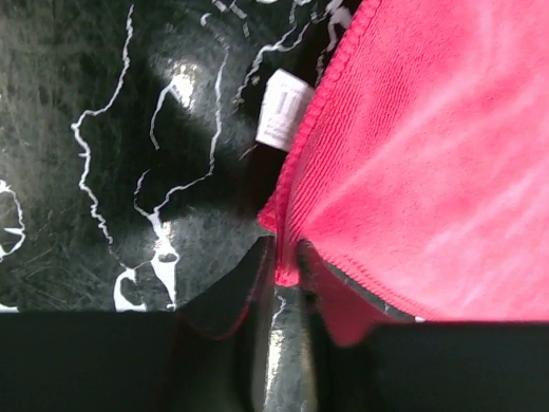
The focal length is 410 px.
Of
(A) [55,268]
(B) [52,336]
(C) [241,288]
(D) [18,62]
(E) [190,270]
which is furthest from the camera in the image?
(E) [190,270]

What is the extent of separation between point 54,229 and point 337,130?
110 millimetres

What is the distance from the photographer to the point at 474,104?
0.610ft

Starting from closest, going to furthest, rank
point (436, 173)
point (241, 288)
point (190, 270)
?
point (241, 288)
point (190, 270)
point (436, 173)

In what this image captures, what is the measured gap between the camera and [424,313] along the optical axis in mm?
232

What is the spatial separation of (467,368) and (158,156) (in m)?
0.134

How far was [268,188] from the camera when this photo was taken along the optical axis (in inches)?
6.73

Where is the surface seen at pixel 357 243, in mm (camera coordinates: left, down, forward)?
(-38, 17, 188)

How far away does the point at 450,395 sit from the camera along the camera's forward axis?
31 mm

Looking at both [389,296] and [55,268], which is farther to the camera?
[389,296]

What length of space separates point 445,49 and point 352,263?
0.333 ft

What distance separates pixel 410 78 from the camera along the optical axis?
168mm

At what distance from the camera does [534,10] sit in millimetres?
178

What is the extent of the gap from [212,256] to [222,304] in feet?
0.294

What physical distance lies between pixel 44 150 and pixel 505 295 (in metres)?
0.261

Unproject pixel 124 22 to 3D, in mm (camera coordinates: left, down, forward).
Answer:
(47, -57, 128)

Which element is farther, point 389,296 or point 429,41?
point 389,296

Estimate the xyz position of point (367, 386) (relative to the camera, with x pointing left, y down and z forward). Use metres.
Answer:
(-0.007, 0.014, 0.032)

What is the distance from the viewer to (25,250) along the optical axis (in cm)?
14.5

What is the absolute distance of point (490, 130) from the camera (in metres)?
0.197

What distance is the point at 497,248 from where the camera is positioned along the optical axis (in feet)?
0.765

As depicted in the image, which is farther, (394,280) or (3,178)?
(394,280)

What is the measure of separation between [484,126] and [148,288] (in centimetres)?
17.1
